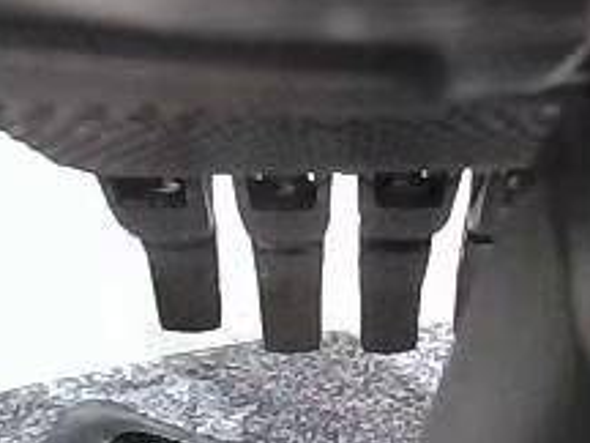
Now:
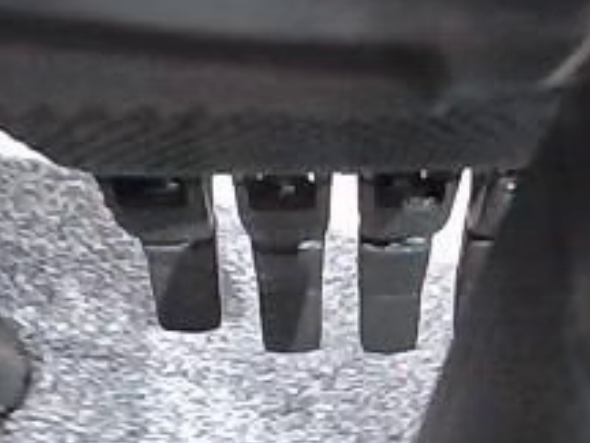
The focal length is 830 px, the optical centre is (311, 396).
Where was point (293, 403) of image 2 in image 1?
out of view
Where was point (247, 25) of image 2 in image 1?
on the gripper
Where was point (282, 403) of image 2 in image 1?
out of view
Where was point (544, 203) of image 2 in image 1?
on the gripper
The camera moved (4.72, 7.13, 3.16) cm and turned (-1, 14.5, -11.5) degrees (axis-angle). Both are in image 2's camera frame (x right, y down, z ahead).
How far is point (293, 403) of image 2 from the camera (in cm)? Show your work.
In image 1: out of view, so can't triangulate
Estimated depth: about 50.9 cm
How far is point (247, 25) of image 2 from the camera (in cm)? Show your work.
In image 1: it moves with the camera, so can't triangulate
Estimated depth: about 5.2 cm
